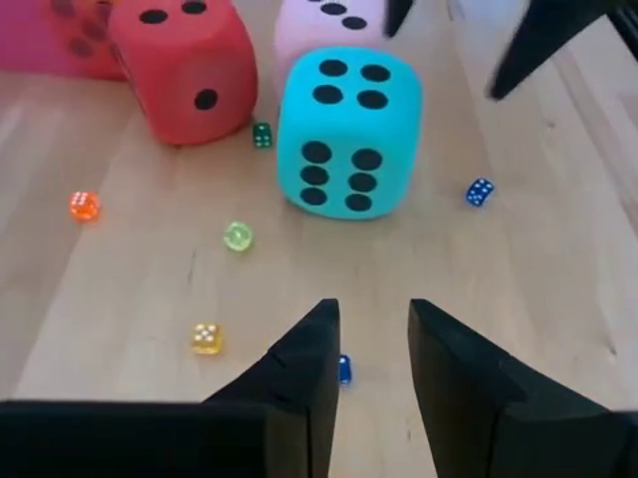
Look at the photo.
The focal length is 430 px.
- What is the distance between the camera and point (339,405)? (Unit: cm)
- about 22.4 cm
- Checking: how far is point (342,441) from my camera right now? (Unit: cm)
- about 21.5 cm
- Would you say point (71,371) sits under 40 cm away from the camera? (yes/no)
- yes
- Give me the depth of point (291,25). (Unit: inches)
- about 12.1 in
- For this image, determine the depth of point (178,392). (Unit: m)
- about 0.223 m
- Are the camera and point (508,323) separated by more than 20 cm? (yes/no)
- yes
